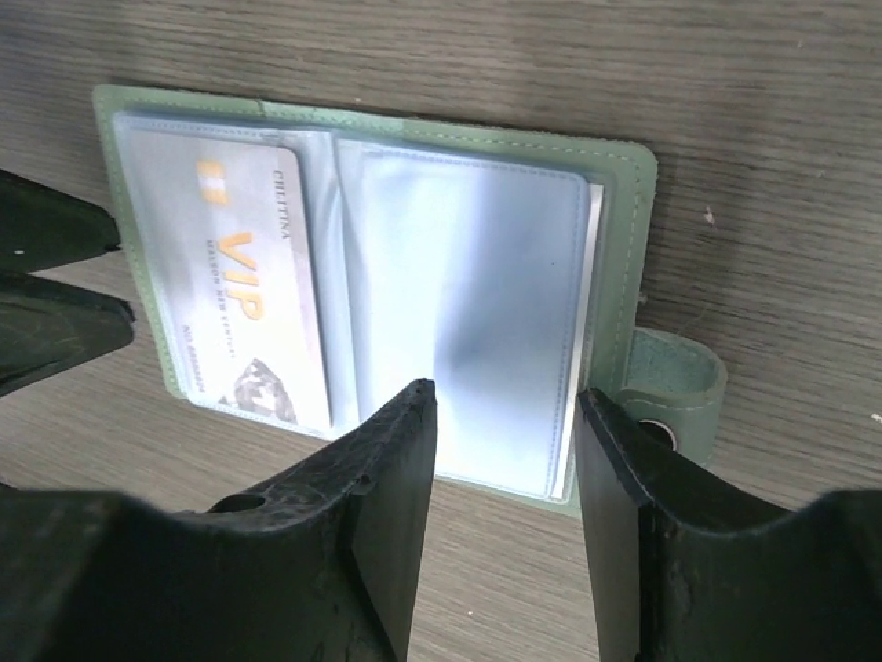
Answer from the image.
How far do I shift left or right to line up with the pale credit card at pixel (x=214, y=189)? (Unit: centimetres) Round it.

8 left

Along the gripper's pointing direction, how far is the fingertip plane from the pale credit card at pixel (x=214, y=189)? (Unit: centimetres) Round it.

5

